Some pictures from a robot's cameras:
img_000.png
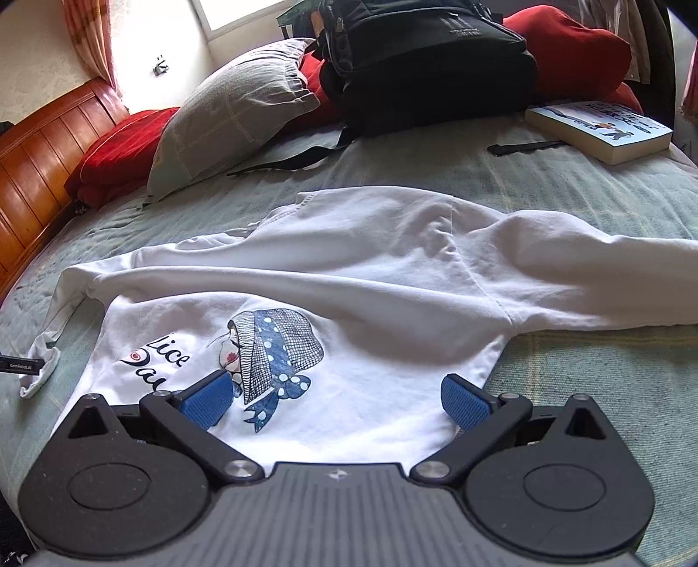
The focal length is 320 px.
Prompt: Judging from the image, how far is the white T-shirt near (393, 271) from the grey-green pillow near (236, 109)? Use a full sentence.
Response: Measured point to point, the white T-shirt near (393, 271) and the grey-green pillow near (236, 109) are 20.0 inches apart.

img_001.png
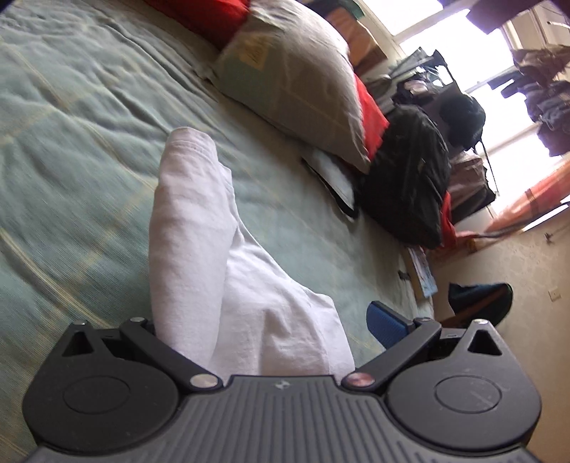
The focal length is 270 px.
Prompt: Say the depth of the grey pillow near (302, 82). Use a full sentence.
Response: The grey pillow near (302, 82) has a depth from the camera of 19.6 inches.

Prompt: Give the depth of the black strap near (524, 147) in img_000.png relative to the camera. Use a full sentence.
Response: In camera coordinates, the black strap near (524, 147) in img_000.png has a depth of 13.6 inches.

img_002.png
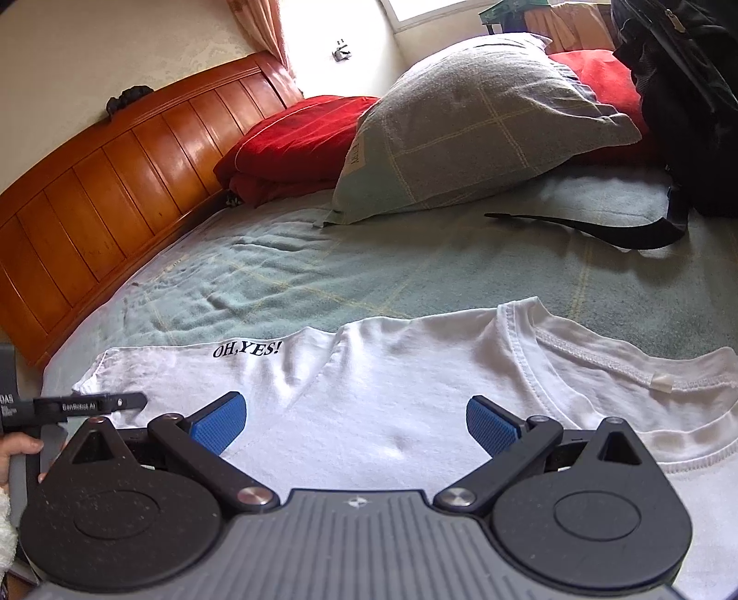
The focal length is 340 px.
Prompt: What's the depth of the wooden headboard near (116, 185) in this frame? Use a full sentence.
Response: Along the camera's viewing axis, the wooden headboard near (116, 185) is 34.2 inches out.

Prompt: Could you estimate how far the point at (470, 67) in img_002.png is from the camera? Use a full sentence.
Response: The camera is separated from the point at (470, 67) in img_002.png by 14.7 inches.

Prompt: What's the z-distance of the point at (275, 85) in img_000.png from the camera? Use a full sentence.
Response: In camera coordinates, the point at (275, 85) in img_000.png has a depth of 20.8 inches.

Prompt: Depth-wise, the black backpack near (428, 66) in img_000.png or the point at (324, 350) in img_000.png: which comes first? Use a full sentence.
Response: In the depth comparison of the black backpack near (428, 66) in img_000.png and the point at (324, 350) in img_000.png, the closer one is the point at (324, 350) in img_000.png.

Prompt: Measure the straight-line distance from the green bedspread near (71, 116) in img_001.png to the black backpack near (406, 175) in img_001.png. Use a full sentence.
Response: The distance of the green bedspread near (71, 116) in img_001.png from the black backpack near (406, 175) in img_001.png is about 27.3 inches.

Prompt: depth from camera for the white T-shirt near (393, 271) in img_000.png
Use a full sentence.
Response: From the lens, the white T-shirt near (393, 271) in img_000.png is about 9.3 inches away.

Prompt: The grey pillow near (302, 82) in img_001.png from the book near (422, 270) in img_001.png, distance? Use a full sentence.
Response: The segment joining the grey pillow near (302, 82) in img_001.png and the book near (422, 270) in img_001.png has a length of 30.6 inches.

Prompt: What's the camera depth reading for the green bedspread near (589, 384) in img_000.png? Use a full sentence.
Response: The photo places the green bedspread near (589, 384) in img_000.png at a depth of 5.5 inches.

